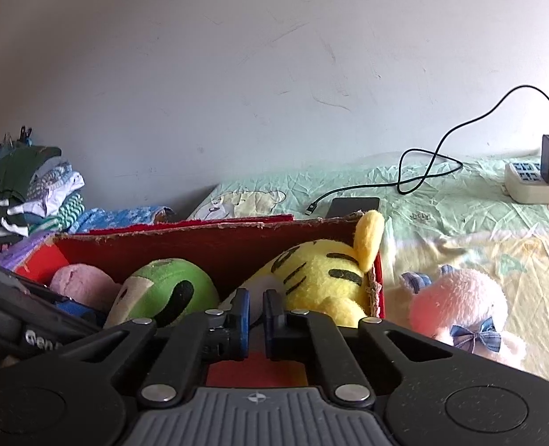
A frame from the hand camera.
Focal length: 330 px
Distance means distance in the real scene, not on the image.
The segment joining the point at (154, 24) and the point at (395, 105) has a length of 49.6 cm.
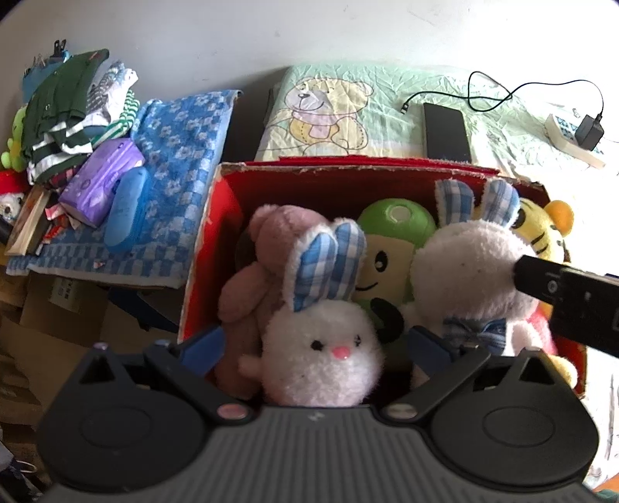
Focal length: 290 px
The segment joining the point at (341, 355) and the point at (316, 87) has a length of 47.7 cm.
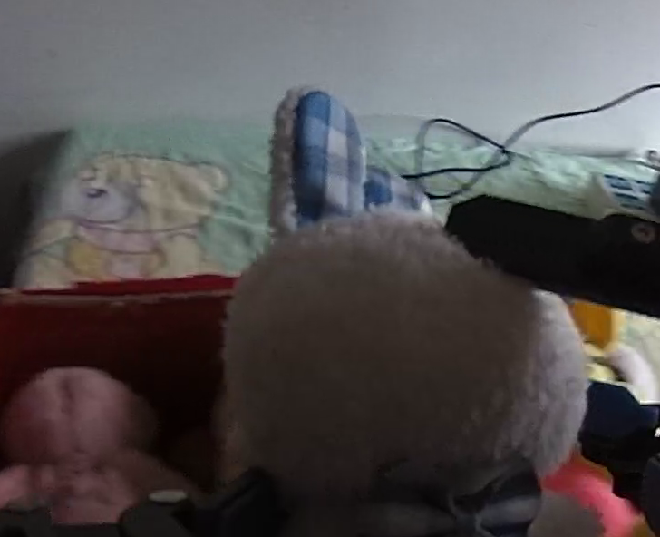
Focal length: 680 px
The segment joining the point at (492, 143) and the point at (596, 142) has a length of 14.8 cm.
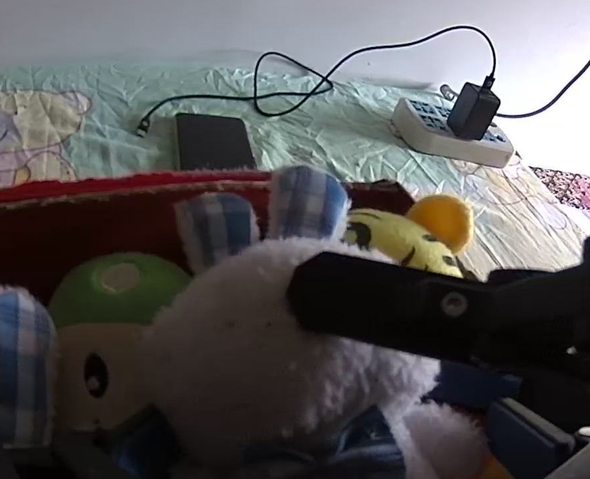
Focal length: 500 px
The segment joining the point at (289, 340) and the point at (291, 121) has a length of 47.3 cm.
